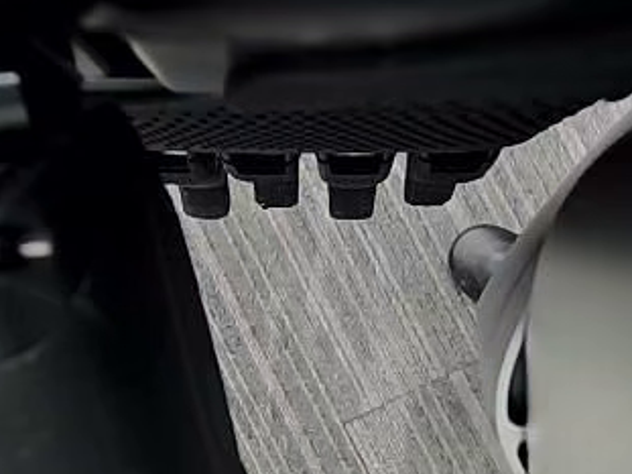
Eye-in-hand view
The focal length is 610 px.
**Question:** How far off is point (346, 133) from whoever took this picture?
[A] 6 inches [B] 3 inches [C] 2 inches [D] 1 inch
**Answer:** [B]

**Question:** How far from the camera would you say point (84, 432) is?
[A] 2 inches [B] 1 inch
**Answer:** [A]

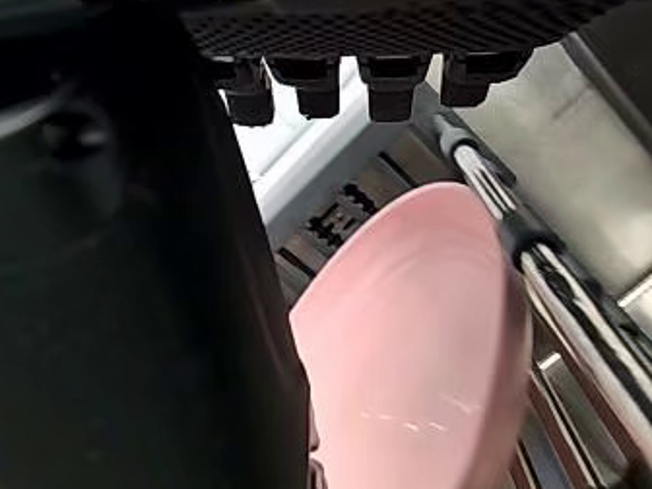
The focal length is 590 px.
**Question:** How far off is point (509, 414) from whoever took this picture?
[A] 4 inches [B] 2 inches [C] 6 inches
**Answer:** [C]

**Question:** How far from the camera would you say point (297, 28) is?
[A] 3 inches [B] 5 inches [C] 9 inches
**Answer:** [A]

